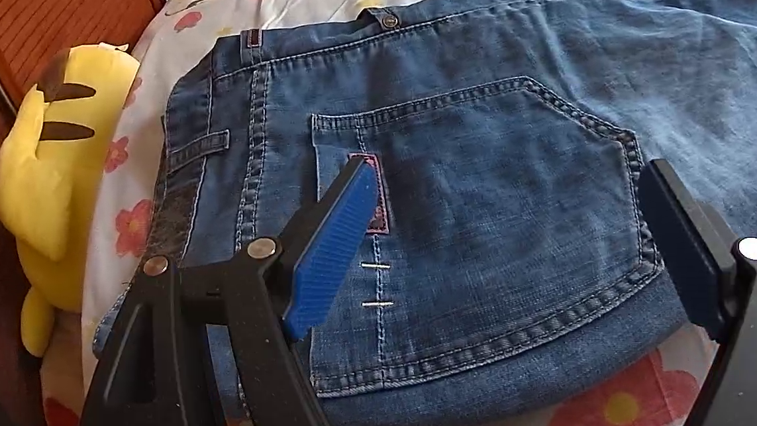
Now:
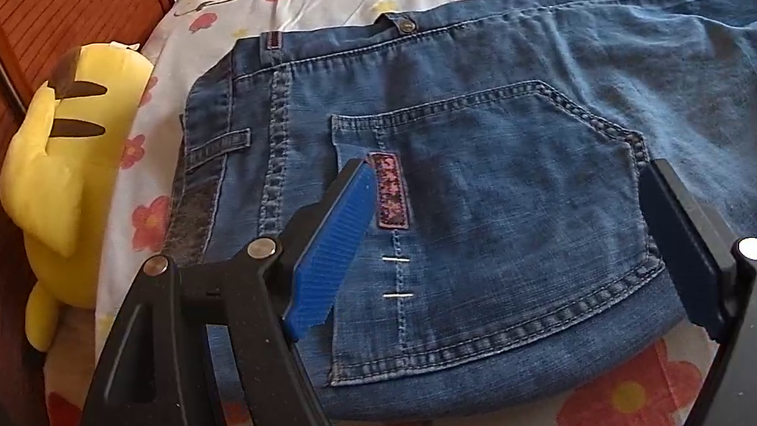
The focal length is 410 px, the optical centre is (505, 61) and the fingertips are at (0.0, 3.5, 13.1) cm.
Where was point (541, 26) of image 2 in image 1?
[529, 18]
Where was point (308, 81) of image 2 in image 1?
[288, 80]
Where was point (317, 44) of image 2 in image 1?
[298, 42]
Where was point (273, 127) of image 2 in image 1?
[252, 128]
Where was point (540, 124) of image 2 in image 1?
[528, 123]
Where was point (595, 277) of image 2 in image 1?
[585, 284]
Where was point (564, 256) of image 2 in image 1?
[552, 262]
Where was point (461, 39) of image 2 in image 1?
[446, 34]
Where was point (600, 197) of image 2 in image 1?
[591, 199]
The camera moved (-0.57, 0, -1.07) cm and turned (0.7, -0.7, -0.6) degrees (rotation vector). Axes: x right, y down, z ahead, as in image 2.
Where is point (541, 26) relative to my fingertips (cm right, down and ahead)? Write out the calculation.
Same point in image 1: (529, 18)
Lens distortion: small
Without the rotation = (529, 18) rotated by (-0.7, 0.7, 0.6) degrees = (534, 23)
Shift in x = 534 − 541 = -7 px, too small to triangulate
Depth ≈ 29.7 cm
Right of the camera = (x − centre x) × depth ÷ focal length = (541 − 505) × 29.7 ÷ 410 = 2.6 cm
Down from the camera = (y − centre y) × depth ÷ focal length = (26 − 61) × 29.7 ÷ 410 = -2.5 cm
Offset = (right, down, depth) − fingertips = (2.6, -2.5, 29.7) − (0.0, 3.5, 13.1) = (2.6, -6.0, 16.6) cm
Is that point where the fingertips would close? no
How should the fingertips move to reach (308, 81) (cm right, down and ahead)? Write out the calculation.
Same point in image 1: (288, 80)
Lens distortion: too large to triangulate
Depth ≈ 23.9 cm
Right of the camera ≈ -12.5 cm
Down from the camera ≈ 1.3 cm
Offset = (right, down, depth) − fingertips = (-12.5, 1.3, 23.9) − (0.0, 3.5, 13.1) = (-12.5, -2.2, 10.8) cm
Is that point where the fingertips would close? no
